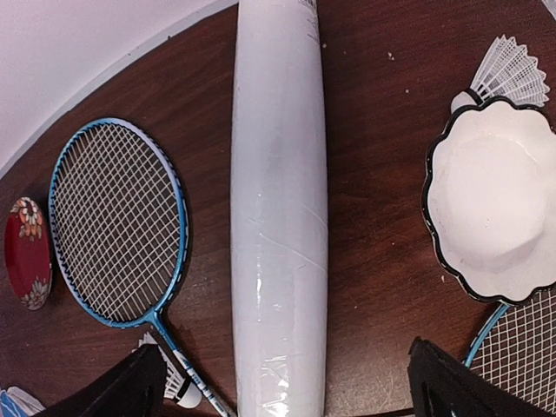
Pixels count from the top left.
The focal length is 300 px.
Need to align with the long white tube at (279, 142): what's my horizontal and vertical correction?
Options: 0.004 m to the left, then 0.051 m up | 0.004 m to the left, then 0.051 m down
0.004 m to the left, then 0.051 m up
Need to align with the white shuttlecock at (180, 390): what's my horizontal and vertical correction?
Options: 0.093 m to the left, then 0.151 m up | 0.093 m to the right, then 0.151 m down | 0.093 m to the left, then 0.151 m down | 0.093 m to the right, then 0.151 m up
0.093 m to the left, then 0.151 m down
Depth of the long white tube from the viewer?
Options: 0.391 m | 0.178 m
0.178 m
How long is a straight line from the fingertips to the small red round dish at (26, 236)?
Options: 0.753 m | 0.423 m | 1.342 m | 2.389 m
0.423 m
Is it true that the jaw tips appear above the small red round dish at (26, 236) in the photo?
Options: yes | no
no
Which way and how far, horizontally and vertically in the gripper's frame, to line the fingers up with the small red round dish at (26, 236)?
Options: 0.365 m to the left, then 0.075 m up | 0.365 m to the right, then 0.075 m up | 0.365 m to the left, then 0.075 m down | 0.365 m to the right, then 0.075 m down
0.365 m to the left, then 0.075 m down
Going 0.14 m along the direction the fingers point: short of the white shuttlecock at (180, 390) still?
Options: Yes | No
No
